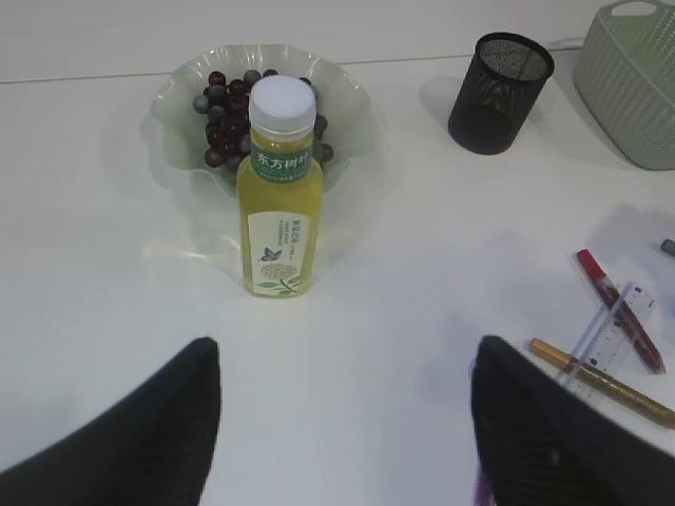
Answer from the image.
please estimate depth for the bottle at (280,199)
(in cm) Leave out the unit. 35
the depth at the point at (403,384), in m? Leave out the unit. 0.43
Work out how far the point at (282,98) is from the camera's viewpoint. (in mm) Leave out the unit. 309
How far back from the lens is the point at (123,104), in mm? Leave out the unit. 577
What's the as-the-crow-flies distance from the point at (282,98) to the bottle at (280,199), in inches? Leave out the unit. 3
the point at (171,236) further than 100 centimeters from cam no
